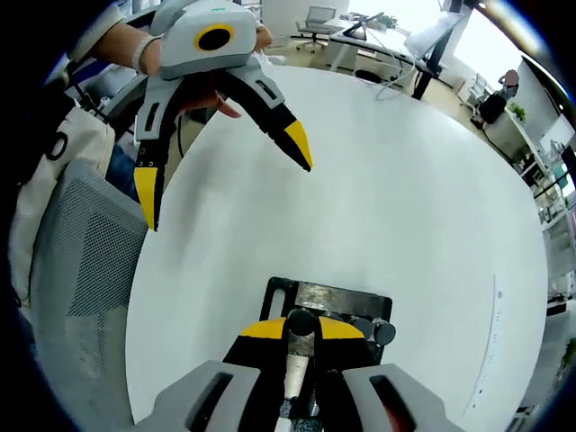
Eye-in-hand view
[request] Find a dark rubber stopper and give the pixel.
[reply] 302,319
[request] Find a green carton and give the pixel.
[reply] not in the image
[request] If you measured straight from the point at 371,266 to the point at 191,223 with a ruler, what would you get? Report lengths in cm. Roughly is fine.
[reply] 22 cm
